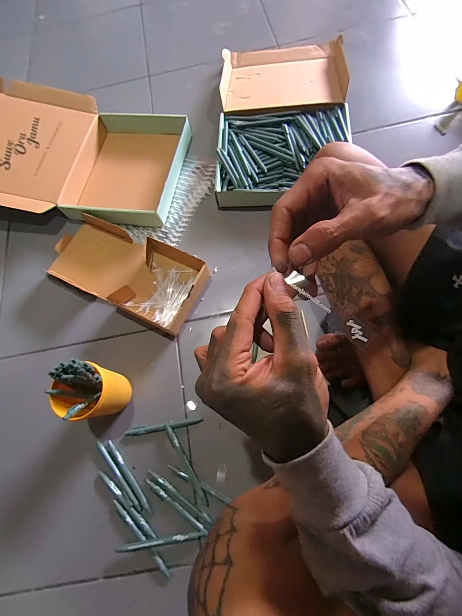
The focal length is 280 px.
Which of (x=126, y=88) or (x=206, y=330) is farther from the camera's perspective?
(x=126, y=88)

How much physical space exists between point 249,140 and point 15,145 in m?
0.564

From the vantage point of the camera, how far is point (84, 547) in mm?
471

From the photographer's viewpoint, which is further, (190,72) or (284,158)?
(190,72)

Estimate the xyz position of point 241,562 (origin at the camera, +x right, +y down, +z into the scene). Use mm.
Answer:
(8, 197, 220)

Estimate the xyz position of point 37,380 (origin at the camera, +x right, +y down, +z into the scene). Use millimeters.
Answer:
(-391, 147, 575)

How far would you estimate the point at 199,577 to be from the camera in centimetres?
22.6

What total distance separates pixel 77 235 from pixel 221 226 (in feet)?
1.092

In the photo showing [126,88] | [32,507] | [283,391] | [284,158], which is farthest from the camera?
[126,88]

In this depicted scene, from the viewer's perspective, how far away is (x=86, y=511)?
1.605 feet

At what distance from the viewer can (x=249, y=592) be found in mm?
201

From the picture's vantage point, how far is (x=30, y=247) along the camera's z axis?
676mm

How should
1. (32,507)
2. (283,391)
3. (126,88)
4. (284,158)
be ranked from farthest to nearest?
1. (126,88)
2. (284,158)
3. (32,507)
4. (283,391)

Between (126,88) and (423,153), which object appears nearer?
(423,153)

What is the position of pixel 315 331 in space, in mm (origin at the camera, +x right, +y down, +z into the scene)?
(165, 45, 556)

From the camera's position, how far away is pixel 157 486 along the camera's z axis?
1.602 feet

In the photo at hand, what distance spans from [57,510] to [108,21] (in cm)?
141.4

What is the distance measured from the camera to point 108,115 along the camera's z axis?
0.736 meters

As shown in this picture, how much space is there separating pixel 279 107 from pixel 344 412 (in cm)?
70.1

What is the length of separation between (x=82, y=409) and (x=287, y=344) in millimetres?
402

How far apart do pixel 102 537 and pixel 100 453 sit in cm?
12.6

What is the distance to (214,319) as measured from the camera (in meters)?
0.594

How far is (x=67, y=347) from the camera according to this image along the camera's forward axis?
594mm
